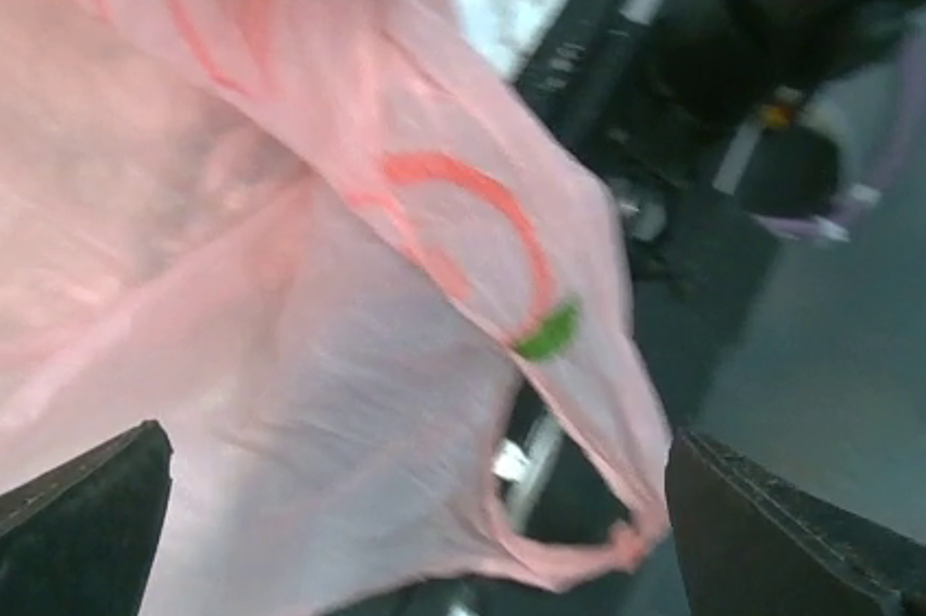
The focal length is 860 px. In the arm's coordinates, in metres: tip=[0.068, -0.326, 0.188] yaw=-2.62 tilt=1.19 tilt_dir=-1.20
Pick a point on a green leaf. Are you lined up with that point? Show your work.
Green leaf: pixel (556, 334)
Where the gripper would land if it went straight down: (268, 528)
Error right in the picture ≈ 0.068 m
Error up in the picture ≈ 0.053 m
Picture right, in the arm's axes = (cos(yaw), sin(yaw)) = (cos(-2.62), sin(-2.62)) = (-0.867, -0.498)
Picture up, in the arm's axes = (-sin(yaw), cos(yaw)) = (0.498, -0.867)
Move = error right × picture right + error up × picture up = 0.068 × (-0.867, -0.498) + 0.053 × (0.498, -0.867) = (-0.033, -0.080) m
Goal = tip + move = (0.068, -0.326) + (-0.033, -0.080) = (0.035, -0.406) m
Distance to move = √((-0.033)² + (-0.080)²) = 0.087 m
Lined up (within 0.02 m)? 0.087 ≥ 0.02, so no
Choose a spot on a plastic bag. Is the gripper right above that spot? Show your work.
Plastic bag: pixel (114, 155)
Where the gripper would land if it went straight down: (268, 528)
Error right in the picture ≈ -0.066 m
Error up in the picture ≈ 0.135 m
Picture right, in the arm's axes = (cos(yaw), sin(yaw)) = (cos(-2.62), sin(-2.62)) = (-0.867, -0.498)
Picture up, in the arm's axes = (-sin(yaw), cos(yaw)) = (0.498, -0.867)
Move = error right × picture right + error up × picture up = -0.066 × (-0.867, -0.498) + 0.135 × (0.498, -0.867) = (0.124, -0.084) m
Goal = tip + move = (0.068, -0.326) + (0.124, -0.084) = (0.192, -0.410) m
Distance to move = √(0.124² + (-0.084)²) = 0.150 m
Lined up (within 0.02 m)? 0.150 ≥ 0.02, so no
